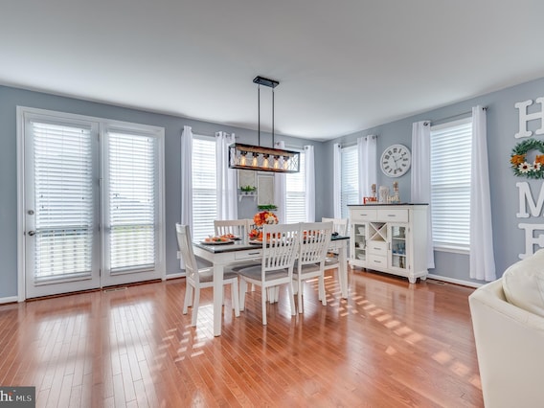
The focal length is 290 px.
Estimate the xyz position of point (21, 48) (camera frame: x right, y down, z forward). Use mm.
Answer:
(-2379, -1480, 2761)

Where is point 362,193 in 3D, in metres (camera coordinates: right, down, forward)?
(1.78, -0.20, 5.60)

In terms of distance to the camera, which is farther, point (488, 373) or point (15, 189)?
point (15, 189)

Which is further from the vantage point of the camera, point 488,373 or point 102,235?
point 102,235

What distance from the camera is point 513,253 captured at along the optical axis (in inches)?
145

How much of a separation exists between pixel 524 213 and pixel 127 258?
5.50 m

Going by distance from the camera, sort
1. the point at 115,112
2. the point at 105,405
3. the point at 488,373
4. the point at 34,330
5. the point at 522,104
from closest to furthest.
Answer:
the point at 488,373 → the point at 105,405 → the point at 34,330 → the point at 522,104 → the point at 115,112

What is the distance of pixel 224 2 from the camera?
7.02 feet

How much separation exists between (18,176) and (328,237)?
3.97 metres

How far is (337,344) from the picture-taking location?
2498 mm

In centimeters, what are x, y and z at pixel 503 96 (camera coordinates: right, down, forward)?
(308, -143, 377)

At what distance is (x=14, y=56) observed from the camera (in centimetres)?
290

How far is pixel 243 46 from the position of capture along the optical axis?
273 cm

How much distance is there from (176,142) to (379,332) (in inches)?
161

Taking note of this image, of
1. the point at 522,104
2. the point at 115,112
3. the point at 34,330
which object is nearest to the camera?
the point at 34,330

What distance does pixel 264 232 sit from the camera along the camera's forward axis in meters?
2.82

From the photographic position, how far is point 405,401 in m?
1.76

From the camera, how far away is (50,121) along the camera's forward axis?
3893mm

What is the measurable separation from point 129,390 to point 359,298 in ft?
8.96

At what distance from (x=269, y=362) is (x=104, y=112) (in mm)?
4090

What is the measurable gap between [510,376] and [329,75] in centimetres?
311

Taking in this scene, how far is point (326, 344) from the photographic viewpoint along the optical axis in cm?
250

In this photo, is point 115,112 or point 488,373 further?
point 115,112
